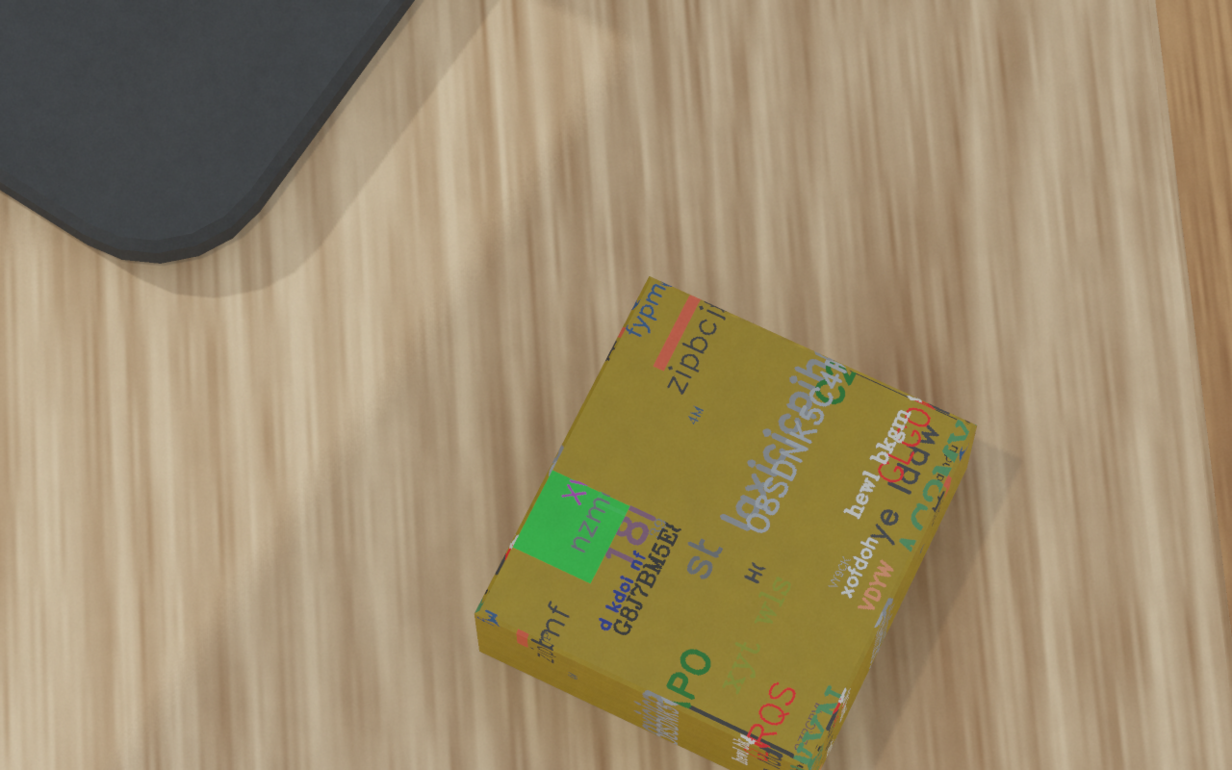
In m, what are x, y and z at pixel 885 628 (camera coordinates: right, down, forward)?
(0.053, 0.048, 0.821)

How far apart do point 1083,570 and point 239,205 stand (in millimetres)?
185

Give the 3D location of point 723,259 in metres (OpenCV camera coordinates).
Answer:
(0.022, -0.026, 0.856)

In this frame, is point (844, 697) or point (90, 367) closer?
point (844, 697)

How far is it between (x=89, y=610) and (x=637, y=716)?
0.367 feet

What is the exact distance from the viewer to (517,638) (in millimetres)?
804

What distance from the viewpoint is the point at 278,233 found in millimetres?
858

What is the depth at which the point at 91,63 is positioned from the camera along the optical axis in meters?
0.860

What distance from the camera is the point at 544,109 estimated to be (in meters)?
0.867

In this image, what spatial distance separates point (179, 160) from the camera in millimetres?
853

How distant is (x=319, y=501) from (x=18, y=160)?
94 millimetres

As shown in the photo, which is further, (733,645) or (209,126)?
(209,126)

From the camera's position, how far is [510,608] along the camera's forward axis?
80.2 centimetres

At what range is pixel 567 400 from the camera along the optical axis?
84.6 cm

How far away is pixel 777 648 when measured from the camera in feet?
2.621

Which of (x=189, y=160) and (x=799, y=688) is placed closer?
(x=799, y=688)

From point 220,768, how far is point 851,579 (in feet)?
0.425

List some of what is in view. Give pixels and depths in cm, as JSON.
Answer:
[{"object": "box", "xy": [724, 536], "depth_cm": 80.6}]
